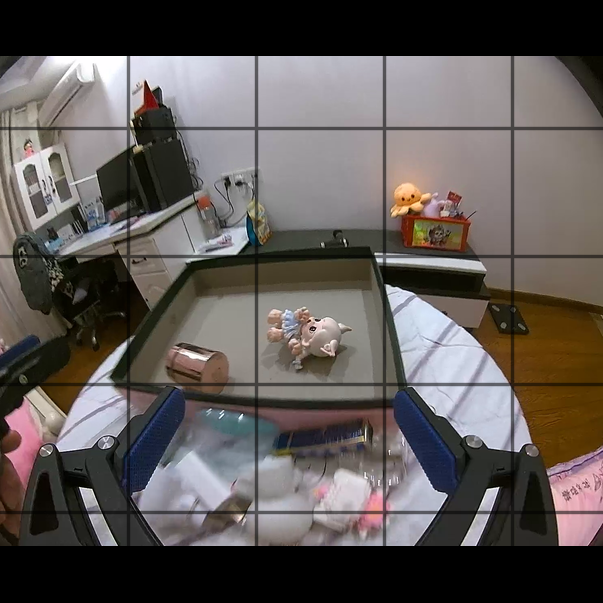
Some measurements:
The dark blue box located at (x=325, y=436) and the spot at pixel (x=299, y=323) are 118 millimetres apart.
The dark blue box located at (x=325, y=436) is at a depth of 167 millimetres.
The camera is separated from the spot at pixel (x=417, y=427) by 81 millimetres.
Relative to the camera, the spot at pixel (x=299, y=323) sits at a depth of 253 millimetres.
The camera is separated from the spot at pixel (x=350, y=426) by 164 millimetres.
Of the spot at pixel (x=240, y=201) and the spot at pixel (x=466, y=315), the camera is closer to the spot at pixel (x=466, y=315).
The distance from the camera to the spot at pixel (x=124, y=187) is 1208 millimetres.
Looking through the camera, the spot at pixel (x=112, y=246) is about 1027 millimetres away.
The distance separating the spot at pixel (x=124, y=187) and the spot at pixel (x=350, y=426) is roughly 1788 millimetres.
